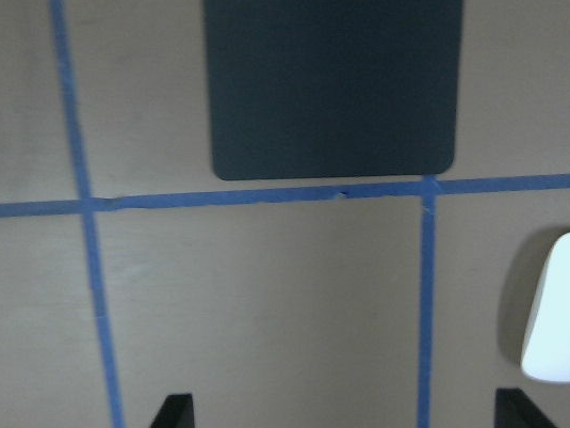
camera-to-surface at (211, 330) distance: 35.8 centimeters
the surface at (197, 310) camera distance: 35.4 centimeters
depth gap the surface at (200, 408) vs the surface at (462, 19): 7.0 centimeters
